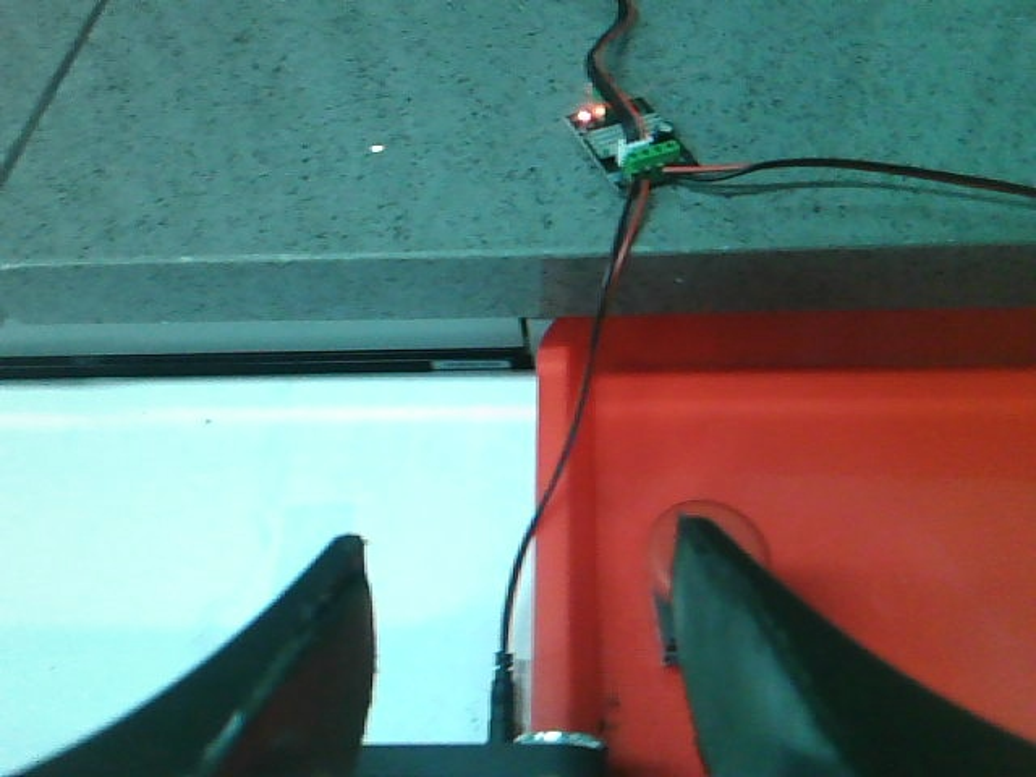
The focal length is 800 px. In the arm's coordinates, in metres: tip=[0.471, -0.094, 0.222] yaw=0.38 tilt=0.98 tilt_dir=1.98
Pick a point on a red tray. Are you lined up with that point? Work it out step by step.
Red tray: pixel (842, 470)
Where the gripper would land if lowered straight down: (559, 760)
Gap right in the image: about 0.122 m
Gap up in the image: about 0.119 m
Image right, in the arm's axes = (cos(yaw), sin(yaw)) = (cos(0.38), sin(0.38)) = (0.929, 0.371)
Image up, in the arm's axes = (-sin(yaw), cos(yaw)) = (-0.371, 0.929)
Move = gap right * image right + gap up * image up = 0.122 * (0.929, 0.371) + 0.119 * (-0.371, 0.929) = (0.069, 0.156) m
New position = tip + move = (0.471, -0.094) + (0.069, 0.156) = (0.540, 0.062) m
Length of the move = sqrt(0.069^2 + 0.156^2) = 0.171 m
Lined up (within 0.02 m)? 0.171 >= 0.02, so no
